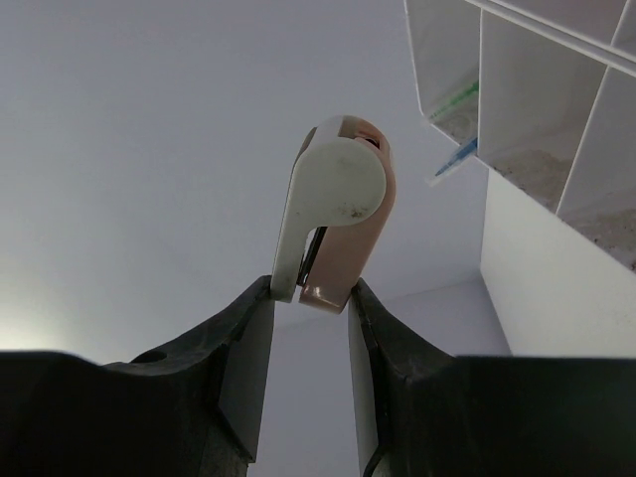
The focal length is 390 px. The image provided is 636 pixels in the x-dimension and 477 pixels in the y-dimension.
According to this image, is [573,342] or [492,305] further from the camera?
[492,305]

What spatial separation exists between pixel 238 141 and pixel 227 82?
3.54 inches

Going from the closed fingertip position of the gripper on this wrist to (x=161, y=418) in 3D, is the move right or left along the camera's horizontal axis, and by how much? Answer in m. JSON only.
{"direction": "left", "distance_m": 0.018}

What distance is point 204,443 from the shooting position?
0.070m

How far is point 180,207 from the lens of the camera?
1.998 feet

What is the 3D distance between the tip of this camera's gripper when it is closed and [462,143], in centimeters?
14.4

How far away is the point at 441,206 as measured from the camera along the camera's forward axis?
0.710 m

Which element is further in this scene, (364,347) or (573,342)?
(573,342)

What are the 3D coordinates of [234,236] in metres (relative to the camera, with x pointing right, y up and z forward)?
(-0.165, -0.001, 0.694)

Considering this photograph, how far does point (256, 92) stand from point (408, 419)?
464 mm

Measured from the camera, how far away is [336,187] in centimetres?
11.1

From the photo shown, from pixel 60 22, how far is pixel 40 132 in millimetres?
150

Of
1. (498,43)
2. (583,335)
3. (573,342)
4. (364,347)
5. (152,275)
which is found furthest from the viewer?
(152,275)

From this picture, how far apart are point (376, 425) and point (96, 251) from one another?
0.724 meters

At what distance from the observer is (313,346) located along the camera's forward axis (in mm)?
1046

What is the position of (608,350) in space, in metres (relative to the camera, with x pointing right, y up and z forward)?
(0.276, -0.112, 0.378)

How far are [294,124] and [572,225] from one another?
1.265ft

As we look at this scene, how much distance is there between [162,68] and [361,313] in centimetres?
42.1

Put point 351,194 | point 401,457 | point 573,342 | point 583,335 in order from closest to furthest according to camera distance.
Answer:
point 401,457, point 351,194, point 583,335, point 573,342

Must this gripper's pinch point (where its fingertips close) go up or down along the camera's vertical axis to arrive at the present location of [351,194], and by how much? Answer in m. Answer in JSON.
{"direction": "up", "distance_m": 0.031}

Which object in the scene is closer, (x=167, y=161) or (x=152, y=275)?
(x=167, y=161)

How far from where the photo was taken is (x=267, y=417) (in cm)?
97.4

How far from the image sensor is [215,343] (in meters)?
0.083

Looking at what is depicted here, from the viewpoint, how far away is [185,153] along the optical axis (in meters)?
0.526

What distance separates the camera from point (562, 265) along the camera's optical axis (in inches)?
17.06

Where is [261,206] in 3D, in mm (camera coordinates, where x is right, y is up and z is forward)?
(-106, 48, 640)

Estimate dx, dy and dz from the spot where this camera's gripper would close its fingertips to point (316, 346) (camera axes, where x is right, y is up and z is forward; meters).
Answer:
(-0.022, -0.277, 0.895)
